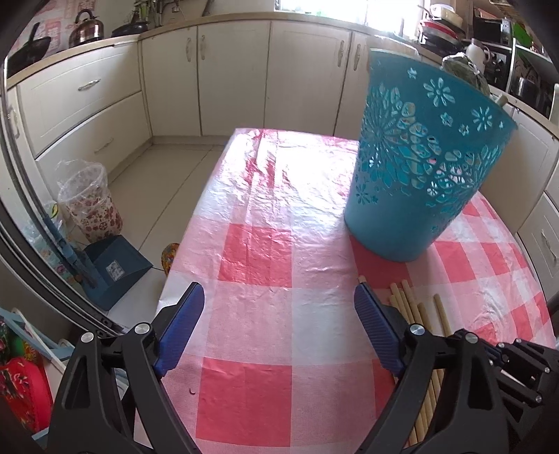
Question: Which is at less depth: pixel (444, 319) or pixel (361, 59)?
Answer: Pixel (444, 319)

Question: Tell me the distance between pixel (298, 320) and pixel (343, 124).
Answer: Approx. 111.0cm

Question: Compute the depth of pixel (298, 320) in camera coordinates.
Answer: Approx. 13.6cm

Question: whats closer to the camera pixel (343, 124) or pixel (452, 309)
Answer: Pixel (452, 309)

Question: What is the distance between pixel (452, 309) and pixel (220, 114), measured point to point?
Answer: Approx. 123.7cm

Question: What distance is pixel (220, 114) from the camera at?
Answer: Approx. 104.2cm

Question: How far off is pixel (125, 145) from whoever took this picture?
Answer: Approx. 93.9cm

